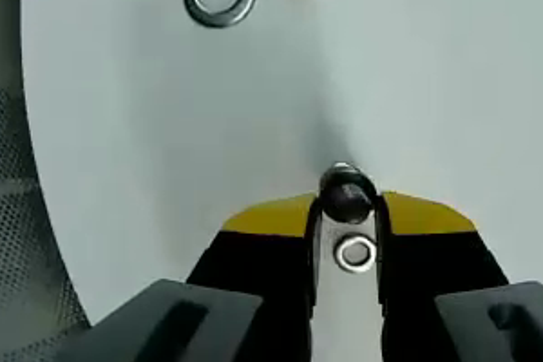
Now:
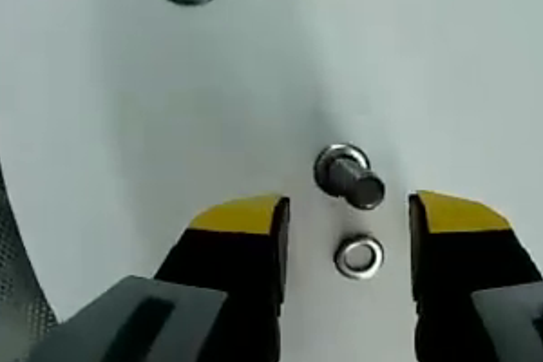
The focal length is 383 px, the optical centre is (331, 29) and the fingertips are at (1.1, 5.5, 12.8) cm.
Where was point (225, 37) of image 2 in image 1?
[245, 59]
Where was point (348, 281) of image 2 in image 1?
[345, 274]
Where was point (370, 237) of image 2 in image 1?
[365, 236]
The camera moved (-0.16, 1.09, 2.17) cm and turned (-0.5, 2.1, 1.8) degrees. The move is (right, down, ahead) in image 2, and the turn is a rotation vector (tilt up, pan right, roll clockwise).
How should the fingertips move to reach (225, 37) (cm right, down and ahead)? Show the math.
In image 1: (245, 59)
Lens distortion: too large to triangulate
Estimated depth ≈ 15.6 cm
Right of the camera ≈ -4.5 cm
Down from the camera ≈ 0.3 cm
Offset = (right, down, depth) - fingertips = (-4.5, 0.3, 15.6) - (1.1, 5.5, 12.8) = (-5.6, -5.2, 2.8) cm
Between the fingers? no
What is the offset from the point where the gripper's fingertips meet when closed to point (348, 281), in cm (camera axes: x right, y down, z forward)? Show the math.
In image 1: (345, 274)
Lens distortion: too large to triangulate
Estimated depth ≈ 13.3 cm
Right of the camera ≈ 0.7 cm
Down from the camera ≈ 10.4 cm
Offset = (right, down, depth) - fingertips = (0.7, 10.4, 13.3) - (1.1, 5.5, 12.8) = (-0.4, 4.9, 0.5) cm
Between the fingers? no
